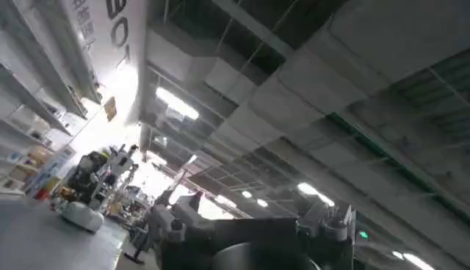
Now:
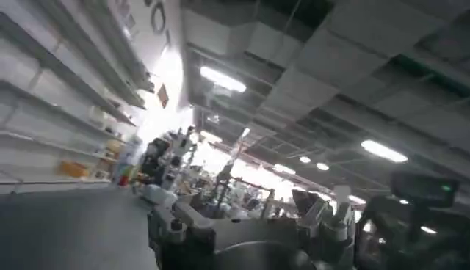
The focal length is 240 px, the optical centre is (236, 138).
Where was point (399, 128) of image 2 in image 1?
[330, 175]
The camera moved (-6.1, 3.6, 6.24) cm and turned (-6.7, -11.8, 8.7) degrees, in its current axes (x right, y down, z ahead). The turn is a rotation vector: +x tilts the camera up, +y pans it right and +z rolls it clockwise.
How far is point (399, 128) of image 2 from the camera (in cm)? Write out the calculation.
Match in image 1: (330, 175)
Lens distortion: small
Without the rotation = (330, 175) rotated by (6.7, 11.8, -8.7) degrees = (395, 129)
Shift in x = 395 - 399 = -4 px, too small to triangulate
Depth by eye: about 440.0 cm
